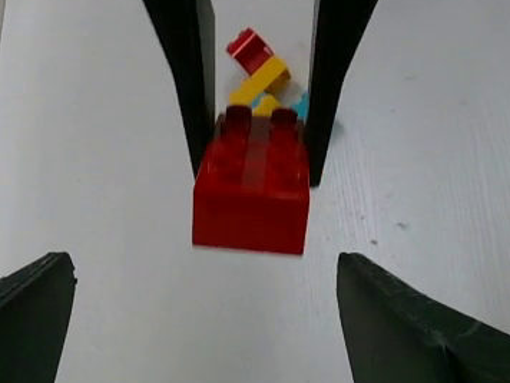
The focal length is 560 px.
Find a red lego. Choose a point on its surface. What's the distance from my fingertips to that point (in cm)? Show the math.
Where the fingertips would meet: pixel (199, 265), depth ≈ 14.9 cm
Red lego: pixel (251, 195), depth ≈ 15.3 cm
Ahead = object depth − fingertip depth = 15.3 − 14.9 = 0.4 cm
Right of the fingertips ≈ 1.4 cm
Down from the fingertips ≈ -1.9 cm
Total distance = √(ahead² + right² + down²) = √(0.4² + 1.4² + (-1.9)²) = 2.4 cm
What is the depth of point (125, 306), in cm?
57.4
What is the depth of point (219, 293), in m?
0.532
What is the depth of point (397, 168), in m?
0.493
